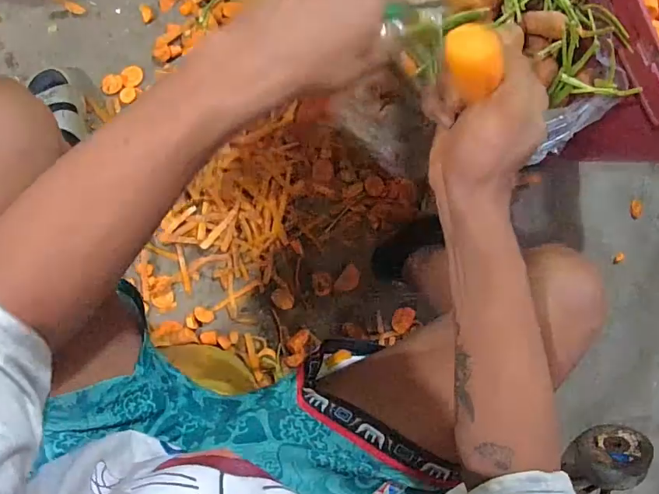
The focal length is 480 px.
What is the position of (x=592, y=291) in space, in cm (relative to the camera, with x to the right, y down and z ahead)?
(23.6, 3.3, 37.9)

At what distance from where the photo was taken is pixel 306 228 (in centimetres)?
84.6

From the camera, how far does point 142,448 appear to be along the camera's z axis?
1.104ft

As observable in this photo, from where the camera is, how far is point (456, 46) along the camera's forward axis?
0.834 ft

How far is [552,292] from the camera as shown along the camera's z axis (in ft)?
1.200

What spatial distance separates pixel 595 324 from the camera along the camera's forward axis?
381 mm

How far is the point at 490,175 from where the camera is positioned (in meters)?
0.275

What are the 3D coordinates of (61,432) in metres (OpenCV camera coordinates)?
(-0.212, 0.148, 0.319)

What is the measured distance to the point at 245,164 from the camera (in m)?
0.787

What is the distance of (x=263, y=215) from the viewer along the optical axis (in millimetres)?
815

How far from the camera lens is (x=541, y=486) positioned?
0.977 ft
